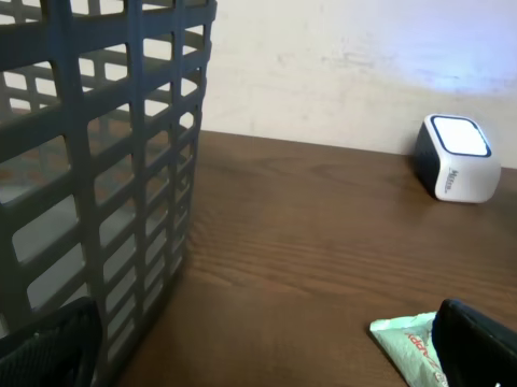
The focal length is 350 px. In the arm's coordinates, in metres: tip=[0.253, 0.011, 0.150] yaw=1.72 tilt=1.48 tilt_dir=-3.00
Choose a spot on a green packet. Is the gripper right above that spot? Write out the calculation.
Green packet: pixel (403, 332)
Spot straight below the gripper: below the image
Error right in the image ≈ 0.127 m
Error up in the image ≈ 0.114 m
Image right, in the arm's axes = (cos(yaw), sin(yaw)) = (cos(1.72), sin(1.72)) = (-0.149, 0.989)
Image up, in the arm's axes = (-sin(yaw), cos(yaw)) = (-0.989, -0.149)
Move = error right · image right + error up · image up = 0.127 · (-0.149, 0.989) + 0.114 · (-0.989, -0.149) = (-0.132, 0.109) m
Target = tip + move = (0.253, 0.011) + (-0.132, 0.109) = (0.121, 0.120) m
Distance to move = √((-0.132)² + 0.109²) = 0.171 m
Lined up (within 0.02 m)? 0.171 ≥ 0.02, so no
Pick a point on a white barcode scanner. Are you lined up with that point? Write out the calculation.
White barcode scanner: pixel (458, 168)
Spot straight below the gripper: below the image
Error right in the image ≈ 0.267 m
Error up in the image ≈ 0.346 m
Image right, in the arm's axes = (cos(yaw), sin(yaw)) = (cos(1.72), sin(1.72)) = (-0.149, 0.989)
Image up, in the arm's axes = (-sin(yaw), cos(yaw)) = (-0.989, -0.149)
Move = error right · image right + error up · image up = 0.267 · (-0.149, 0.989) + 0.346 · (-0.989, -0.149) = (-0.382, 0.213) m
Target = tip + move = (0.253, 0.011) + (-0.382, 0.213) = (-0.129, 0.224) m
Distance to move = √((-0.382)² + 0.213²) = 0.437 m
Lined up (within 0.02 m)? 0.437 ≥ 0.02, so no
